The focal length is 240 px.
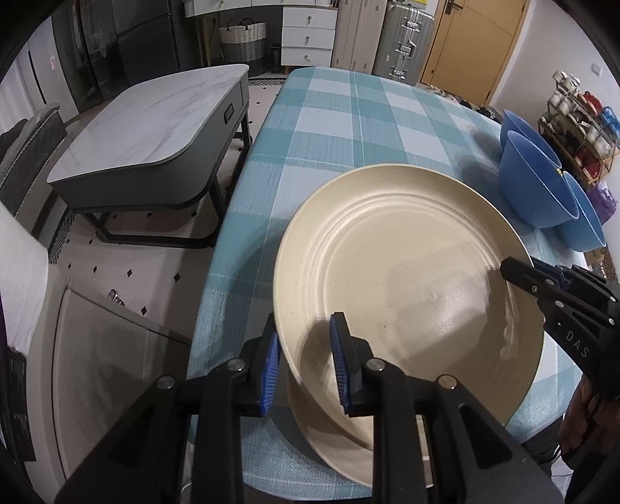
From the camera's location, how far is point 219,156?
553 millimetres

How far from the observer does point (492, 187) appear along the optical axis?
0.269m

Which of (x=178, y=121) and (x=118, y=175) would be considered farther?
(x=178, y=121)

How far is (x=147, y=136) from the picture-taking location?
39.5cm

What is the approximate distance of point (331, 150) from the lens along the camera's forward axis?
254 mm

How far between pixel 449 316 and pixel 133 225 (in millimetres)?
905

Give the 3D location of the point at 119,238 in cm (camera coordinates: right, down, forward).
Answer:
(-65.3, -6.5, 63.2)

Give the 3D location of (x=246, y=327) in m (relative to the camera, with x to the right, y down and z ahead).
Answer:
(-0.043, 0.049, 0.158)

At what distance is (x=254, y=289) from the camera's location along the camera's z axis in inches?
6.75

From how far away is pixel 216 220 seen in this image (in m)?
0.705

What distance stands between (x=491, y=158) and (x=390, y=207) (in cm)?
34.1

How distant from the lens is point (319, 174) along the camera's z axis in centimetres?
23.3

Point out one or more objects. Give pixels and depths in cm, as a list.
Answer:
- cream plate (407, 279): 15.0 cm
- table (349, 116): 29.9 cm

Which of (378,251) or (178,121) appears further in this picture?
(178,121)

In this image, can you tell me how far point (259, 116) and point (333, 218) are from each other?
1118 millimetres

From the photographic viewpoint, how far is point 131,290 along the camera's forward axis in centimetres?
57.6

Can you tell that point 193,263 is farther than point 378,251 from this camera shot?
Yes

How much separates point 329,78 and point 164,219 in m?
0.658
